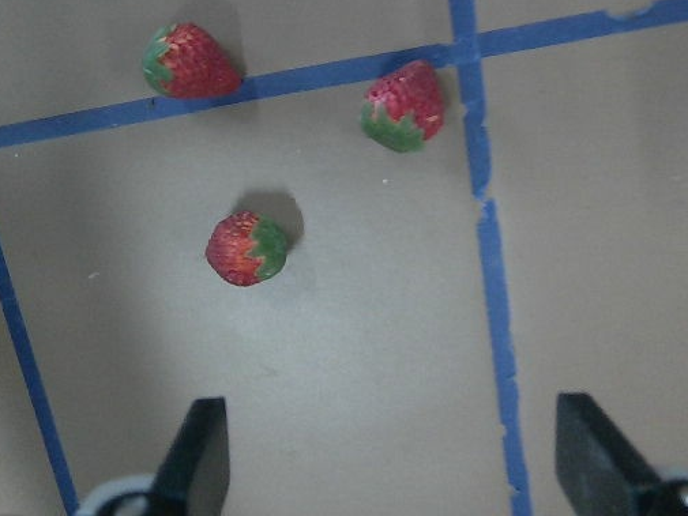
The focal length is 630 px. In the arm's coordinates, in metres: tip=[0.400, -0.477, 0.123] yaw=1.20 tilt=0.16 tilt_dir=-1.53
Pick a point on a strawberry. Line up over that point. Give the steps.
Strawberry: pixel (185, 66)
Going straight down, the gripper lands at: (412, 273)
Error right in the image ≈ -0.086 m
Error up in the image ≈ 0.092 m
Image right, in the arm's axes = (cos(yaw), sin(yaw)) = (cos(1.20), sin(1.20)) = (0.362, 0.932)
Image up, in the arm's axes = (-sin(yaw), cos(yaw)) = (-0.932, 0.362)
Move = error right * image right + error up * image up = -0.086 * (0.362, 0.932) + 0.092 * (-0.932, 0.362) = (-0.117, -0.047) m
Target = tip + move = (0.400, -0.477) + (-0.117, -0.047) = (0.283, -0.524) m
Distance to move = sqrt((-0.117)^2 + (-0.047)^2) = 0.126 m
Lined up already (within 0.02 m)? 0.126 >= 0.02, so no
